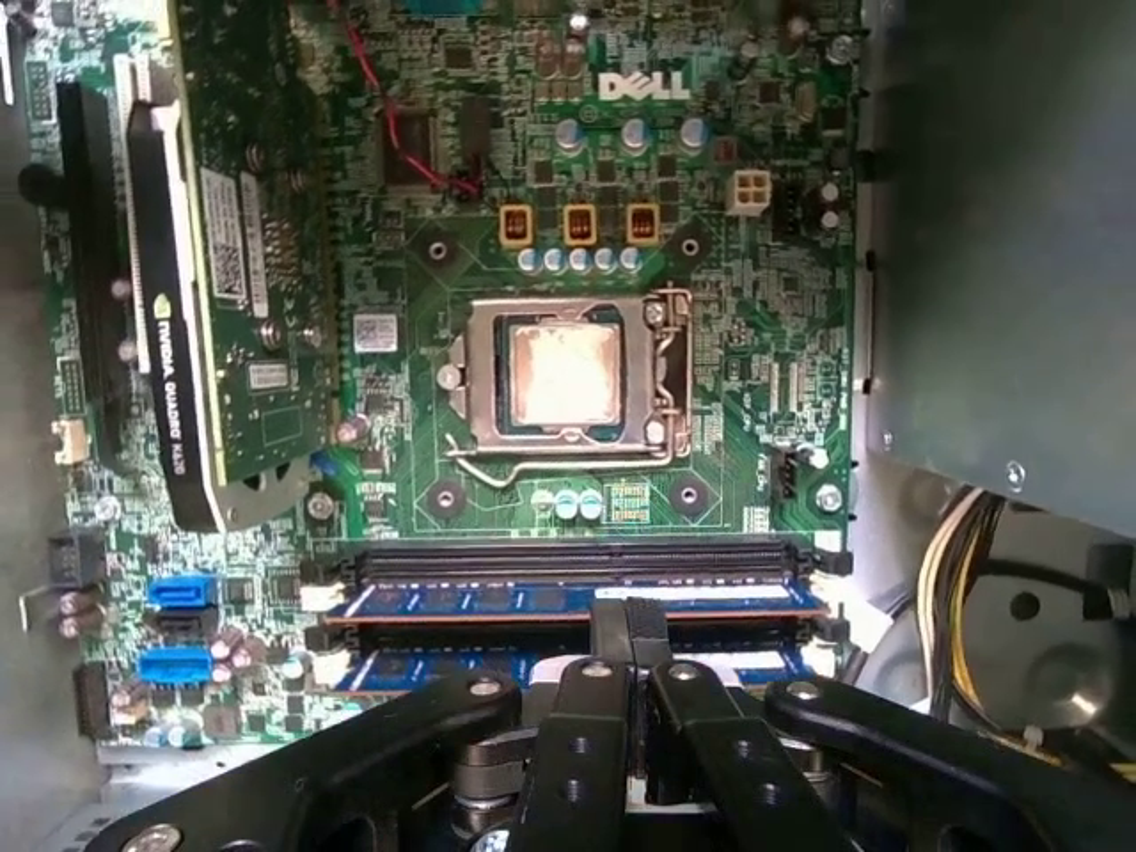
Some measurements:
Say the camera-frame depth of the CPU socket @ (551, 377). About 8.2 in.
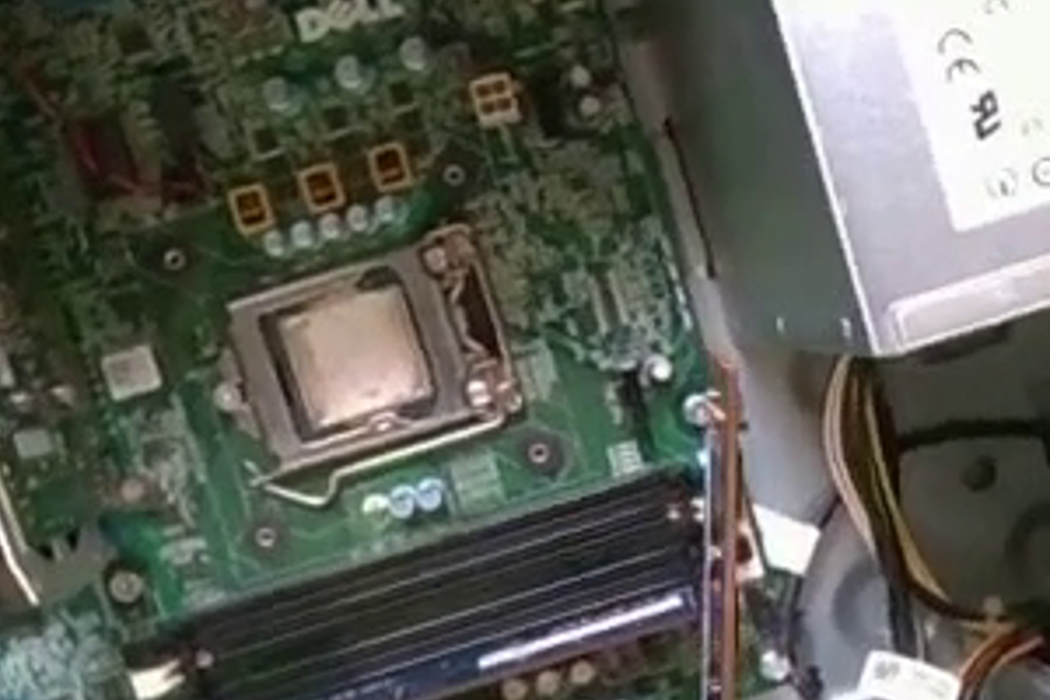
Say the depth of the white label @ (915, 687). About 13.9 in.
